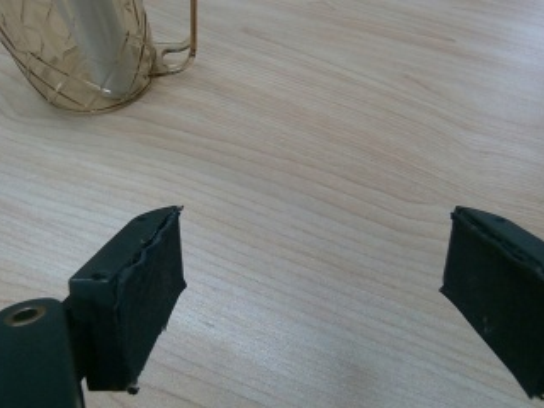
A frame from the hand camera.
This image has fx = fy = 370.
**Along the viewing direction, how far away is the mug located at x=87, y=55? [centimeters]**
Maybe 18.2 cm.

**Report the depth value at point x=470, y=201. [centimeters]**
About 18.5 cm.

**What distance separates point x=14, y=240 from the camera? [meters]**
Roughly 0.166 m from the viewpoint.

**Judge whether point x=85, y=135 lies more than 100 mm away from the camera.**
yep

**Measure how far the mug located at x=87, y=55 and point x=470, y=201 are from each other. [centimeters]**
20.4 cm

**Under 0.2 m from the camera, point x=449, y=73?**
nope

